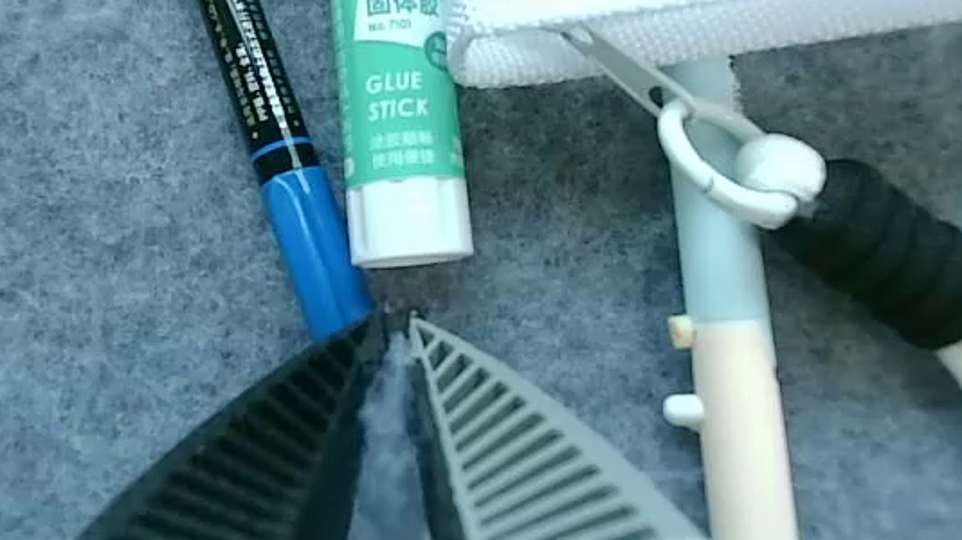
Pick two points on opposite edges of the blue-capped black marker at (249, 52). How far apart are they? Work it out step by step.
Physical size ≈ 1.1 cm
Endpoints: (219, 63), (274, 44)
Size in pixels = √((274 - 219)² + (63 - 44)²) = 58 px
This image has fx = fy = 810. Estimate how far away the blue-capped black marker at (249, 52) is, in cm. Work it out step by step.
Depth = focal length · physical size / size in pixels = 810 · 1.1 / 58 = 15.4 cm
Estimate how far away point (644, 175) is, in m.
0.142
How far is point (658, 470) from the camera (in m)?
0.135
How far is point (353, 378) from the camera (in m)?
0.115
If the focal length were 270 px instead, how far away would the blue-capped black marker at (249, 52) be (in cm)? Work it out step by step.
Depth = focal length · physical size / size in pixels = 270 · 1.1 / 58 = 5.1 cm
